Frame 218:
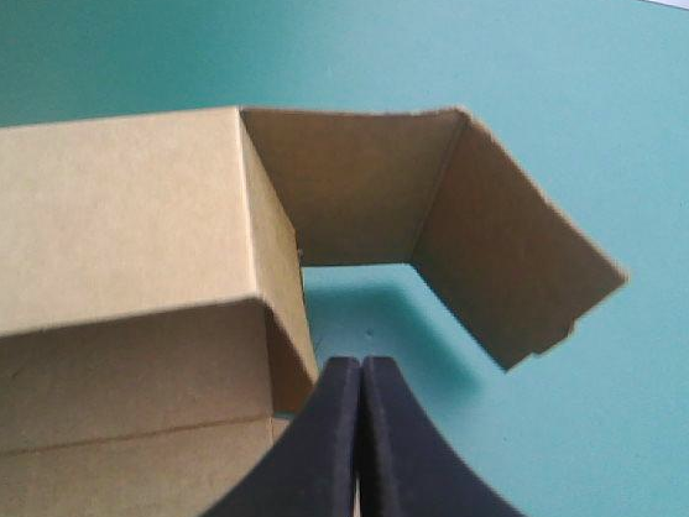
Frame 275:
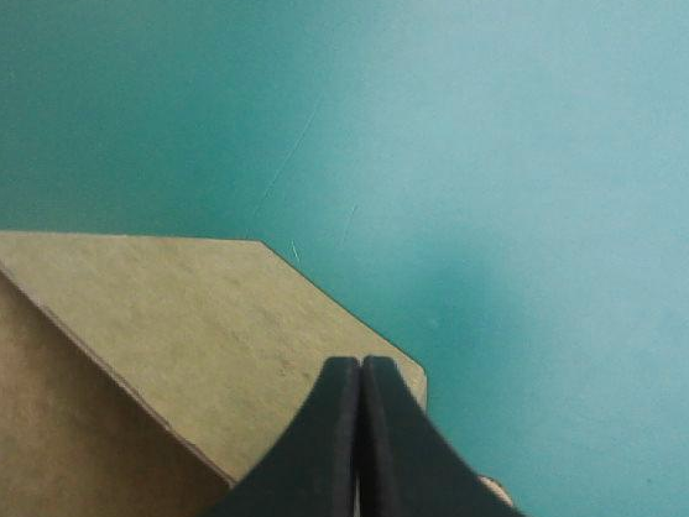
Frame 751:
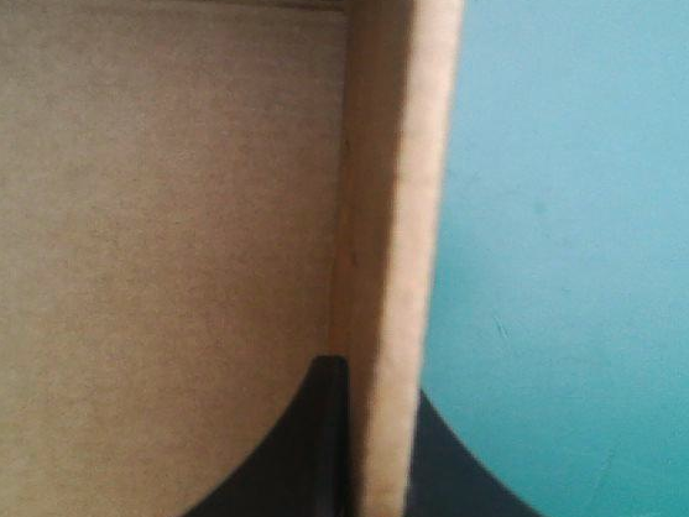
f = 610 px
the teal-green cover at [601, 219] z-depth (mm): 176
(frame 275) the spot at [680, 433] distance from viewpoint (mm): 271
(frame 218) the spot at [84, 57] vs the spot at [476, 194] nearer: spot at [476, 194]
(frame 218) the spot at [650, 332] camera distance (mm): 456
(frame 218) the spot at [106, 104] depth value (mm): 504
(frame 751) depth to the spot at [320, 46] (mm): 154
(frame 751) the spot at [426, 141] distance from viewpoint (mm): 67
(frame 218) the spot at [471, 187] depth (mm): 315
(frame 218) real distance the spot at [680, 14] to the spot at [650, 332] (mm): 325
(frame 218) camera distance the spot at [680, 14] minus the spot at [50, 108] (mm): 76
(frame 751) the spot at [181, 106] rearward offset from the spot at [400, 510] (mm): 84
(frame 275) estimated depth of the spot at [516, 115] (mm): 282
